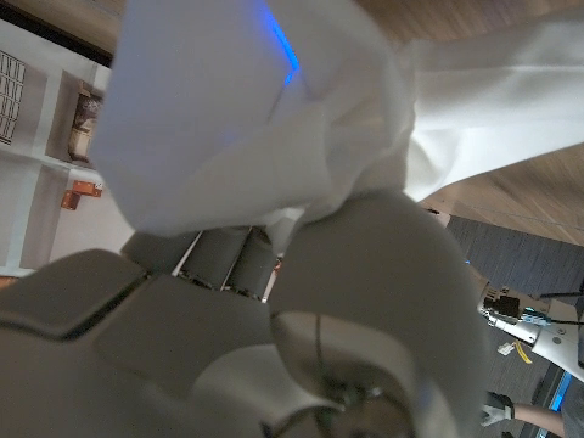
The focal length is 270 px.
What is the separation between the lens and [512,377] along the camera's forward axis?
5.492ft

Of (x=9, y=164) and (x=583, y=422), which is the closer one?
(x=9, y=164)

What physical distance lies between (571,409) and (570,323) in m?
0.92

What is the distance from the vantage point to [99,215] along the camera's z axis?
1.798 ft

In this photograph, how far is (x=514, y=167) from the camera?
358mm

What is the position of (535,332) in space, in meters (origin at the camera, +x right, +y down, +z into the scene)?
(0.340, 0.147, 0.380)

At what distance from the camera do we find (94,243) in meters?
0.55

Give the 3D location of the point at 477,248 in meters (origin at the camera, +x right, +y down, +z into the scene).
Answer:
(1.297, 0.196, 1.911)

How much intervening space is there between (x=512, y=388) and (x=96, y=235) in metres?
2.28

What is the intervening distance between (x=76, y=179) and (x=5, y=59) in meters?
0.19

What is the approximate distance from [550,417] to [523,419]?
0.310 ft

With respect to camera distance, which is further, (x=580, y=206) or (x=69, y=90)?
(x=69, y=90)

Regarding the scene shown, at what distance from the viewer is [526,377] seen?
1.63 m

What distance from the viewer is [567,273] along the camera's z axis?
5.028 ft

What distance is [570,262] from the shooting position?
1536 mm

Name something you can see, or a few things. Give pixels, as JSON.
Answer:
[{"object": "napkin", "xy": [267, 110]}]

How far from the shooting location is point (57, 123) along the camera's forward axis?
1.586ft
